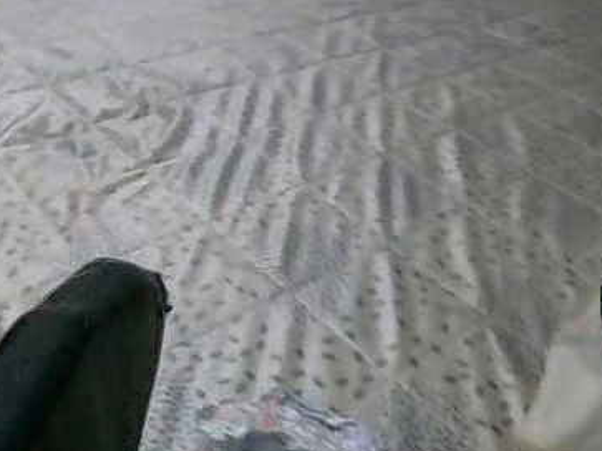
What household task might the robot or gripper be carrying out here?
It may be straightening or handling the bedding, though the photo doesn't make the task certain.

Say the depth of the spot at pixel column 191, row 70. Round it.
Approx. 75 centimeters.

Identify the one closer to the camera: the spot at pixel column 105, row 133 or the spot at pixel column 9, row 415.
The spot at pixel column 9, row 415.

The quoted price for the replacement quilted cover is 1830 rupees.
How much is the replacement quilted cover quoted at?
It is quoted at 1830 rupees.

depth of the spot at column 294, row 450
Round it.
Approx. 34 centimeters.

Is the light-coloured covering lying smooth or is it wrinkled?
It is wrinkled, with many ridges and creases running across it.

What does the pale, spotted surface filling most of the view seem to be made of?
Quilted fabric

